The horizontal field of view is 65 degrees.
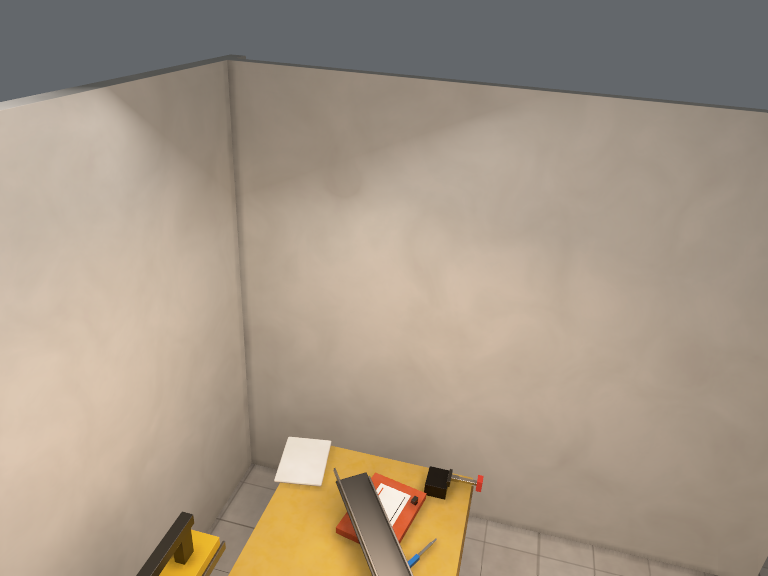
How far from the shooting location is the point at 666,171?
2.47 meters

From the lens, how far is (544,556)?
3.36m

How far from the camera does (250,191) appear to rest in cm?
299.7

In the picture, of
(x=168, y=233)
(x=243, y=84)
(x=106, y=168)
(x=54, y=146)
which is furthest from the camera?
(x=243, y=84)

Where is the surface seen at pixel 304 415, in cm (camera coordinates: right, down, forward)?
(-47.2, 75.8, 356.4)

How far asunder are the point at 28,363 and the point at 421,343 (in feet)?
5.97

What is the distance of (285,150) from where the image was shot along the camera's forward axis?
2.85 metres

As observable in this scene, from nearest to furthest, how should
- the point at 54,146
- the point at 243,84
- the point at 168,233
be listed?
the point at 54,146, the point at 168,233, the point at 243,84

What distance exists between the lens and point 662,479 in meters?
3.13

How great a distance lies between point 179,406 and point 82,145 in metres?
1.36

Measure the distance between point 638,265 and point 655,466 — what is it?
1146 millimetres

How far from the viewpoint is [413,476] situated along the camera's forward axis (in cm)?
282.4

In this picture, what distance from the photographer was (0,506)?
1.85m

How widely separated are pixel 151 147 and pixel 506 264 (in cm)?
161.6

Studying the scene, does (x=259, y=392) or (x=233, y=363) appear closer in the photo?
(x=233, y=363)

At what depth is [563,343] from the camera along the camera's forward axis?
2929mm

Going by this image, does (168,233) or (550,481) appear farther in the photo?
(550,481)

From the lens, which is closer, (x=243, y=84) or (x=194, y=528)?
(x=243, y=84)

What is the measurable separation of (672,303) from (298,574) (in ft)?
6.48

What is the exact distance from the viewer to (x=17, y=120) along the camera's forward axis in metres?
1.68

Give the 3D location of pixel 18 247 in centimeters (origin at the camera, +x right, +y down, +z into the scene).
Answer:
(-107.0, -11.9, 175.5)

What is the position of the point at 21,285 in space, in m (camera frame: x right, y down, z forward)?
(-1.082, -0.007, 1.789)

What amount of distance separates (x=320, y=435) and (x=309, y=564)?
1.25m
